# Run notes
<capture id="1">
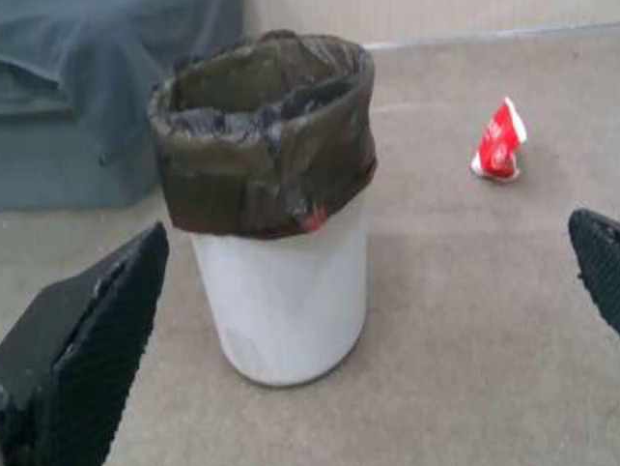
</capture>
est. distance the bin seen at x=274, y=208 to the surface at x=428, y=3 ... 123.4 centimeters.
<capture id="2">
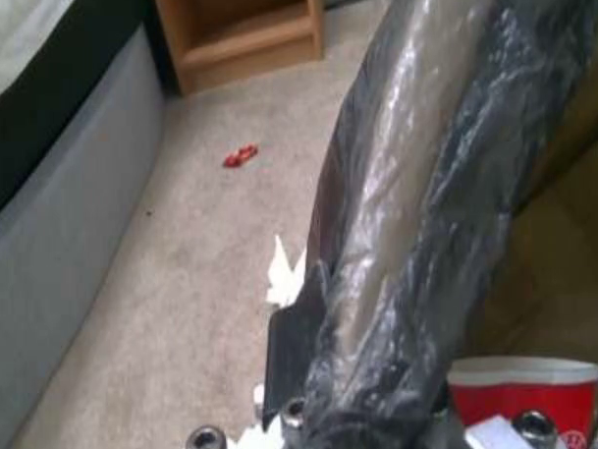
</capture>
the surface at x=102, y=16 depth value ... 98.1 centimeters.
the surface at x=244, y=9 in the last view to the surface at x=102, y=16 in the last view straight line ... 58.8 centimeters.
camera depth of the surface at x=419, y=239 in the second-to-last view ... 72.9 centimeters.
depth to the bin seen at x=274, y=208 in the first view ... 43.8 centimeters.
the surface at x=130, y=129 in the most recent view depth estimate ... 97.9 centimeters.
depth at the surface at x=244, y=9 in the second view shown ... 149.3 centimeters.
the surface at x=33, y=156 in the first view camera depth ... 96.5 centimeters.
